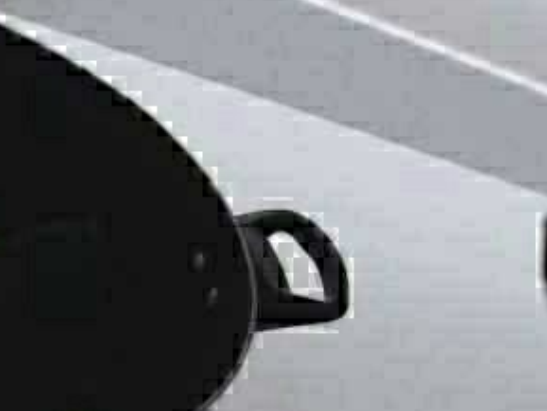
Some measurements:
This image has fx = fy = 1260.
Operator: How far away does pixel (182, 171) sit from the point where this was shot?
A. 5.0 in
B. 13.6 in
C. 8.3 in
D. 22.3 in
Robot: D.
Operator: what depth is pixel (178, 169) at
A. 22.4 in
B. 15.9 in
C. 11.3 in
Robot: A.
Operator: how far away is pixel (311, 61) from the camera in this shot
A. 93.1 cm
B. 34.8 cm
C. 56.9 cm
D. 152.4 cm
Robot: A.
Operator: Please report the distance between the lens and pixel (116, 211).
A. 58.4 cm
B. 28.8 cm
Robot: A.
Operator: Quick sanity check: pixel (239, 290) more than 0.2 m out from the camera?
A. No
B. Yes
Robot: B.
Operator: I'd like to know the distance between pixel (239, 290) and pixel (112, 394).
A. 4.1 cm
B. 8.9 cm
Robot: B.
